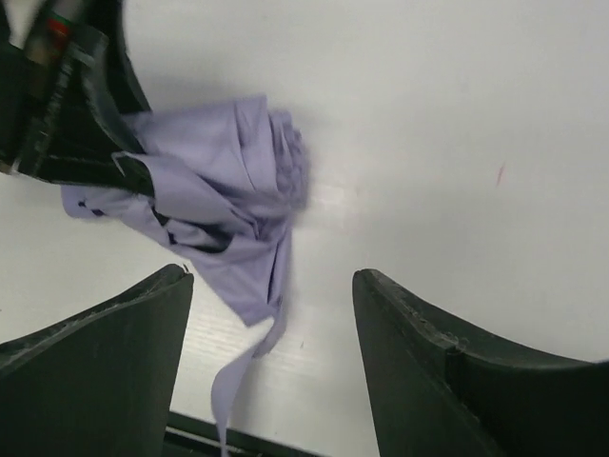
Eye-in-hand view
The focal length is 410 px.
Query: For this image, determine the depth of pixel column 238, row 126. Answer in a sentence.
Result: From the viewpoint of this photo, pixel column 238, row 126 is 23.9 cm away.
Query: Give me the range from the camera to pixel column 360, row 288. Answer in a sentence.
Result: The depth of pixel column 360, row 288 is 14.3 cm.
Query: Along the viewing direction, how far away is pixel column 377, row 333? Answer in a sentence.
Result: The z-distance from the camera to pixel column 377, row 333 is 11.8 cm.
